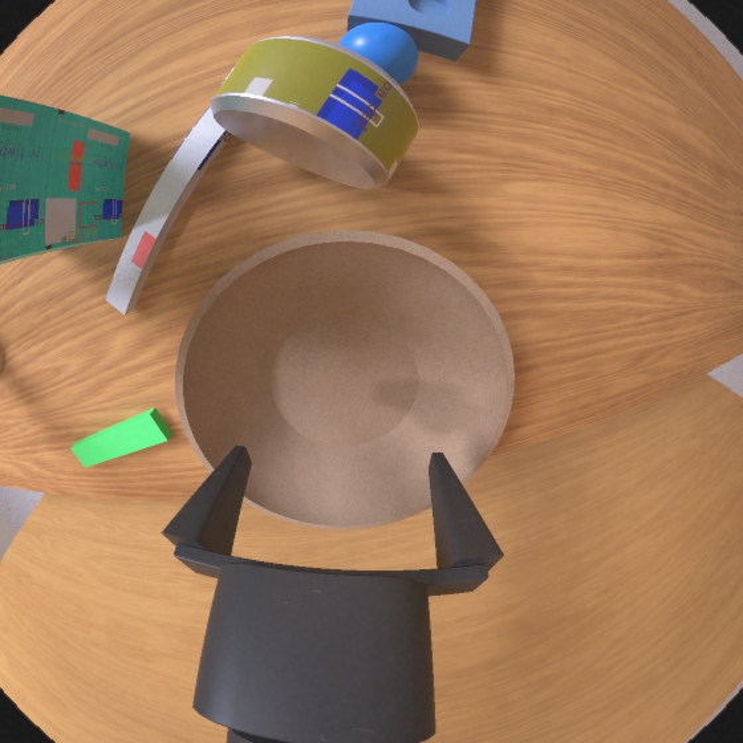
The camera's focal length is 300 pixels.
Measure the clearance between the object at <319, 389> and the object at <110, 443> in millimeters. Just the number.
63

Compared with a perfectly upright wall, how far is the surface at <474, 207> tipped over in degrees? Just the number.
90

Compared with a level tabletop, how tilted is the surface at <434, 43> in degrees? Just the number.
90

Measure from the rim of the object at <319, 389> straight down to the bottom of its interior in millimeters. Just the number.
39

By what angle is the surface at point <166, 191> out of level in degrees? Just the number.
0

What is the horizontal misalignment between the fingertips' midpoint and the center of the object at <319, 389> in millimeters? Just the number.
7

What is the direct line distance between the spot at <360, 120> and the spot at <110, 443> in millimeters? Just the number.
288

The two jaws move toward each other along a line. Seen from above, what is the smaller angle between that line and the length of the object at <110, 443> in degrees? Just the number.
18

